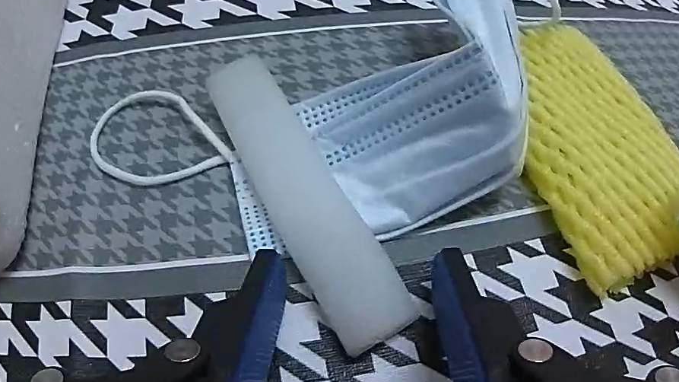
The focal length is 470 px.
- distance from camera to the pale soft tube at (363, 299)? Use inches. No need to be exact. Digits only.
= 5
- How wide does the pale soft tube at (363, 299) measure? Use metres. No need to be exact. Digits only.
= 0.02
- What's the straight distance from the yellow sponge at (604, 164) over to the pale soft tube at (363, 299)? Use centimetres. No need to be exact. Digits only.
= 10
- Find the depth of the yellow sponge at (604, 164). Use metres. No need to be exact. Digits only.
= 0.15
